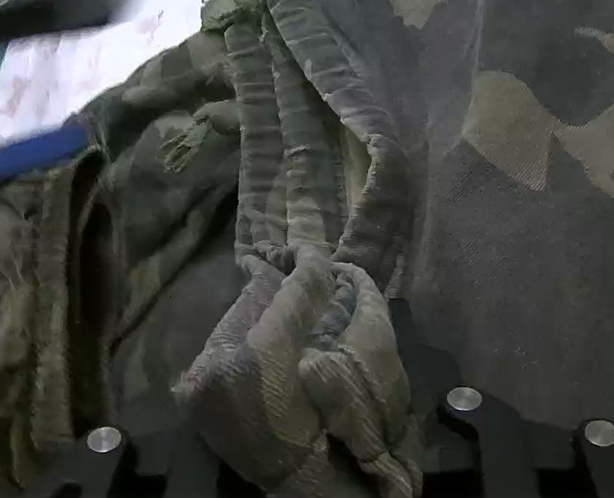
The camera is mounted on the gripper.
[INFO] estimated depth of the point at (548, 1) (meters): 0.114
[INFO] the point at (434, 409) vs the point at (569, 108) nearer: point at (434, 409)
[INFO] distance camera to the point at (521, 230) (meters): 0.107
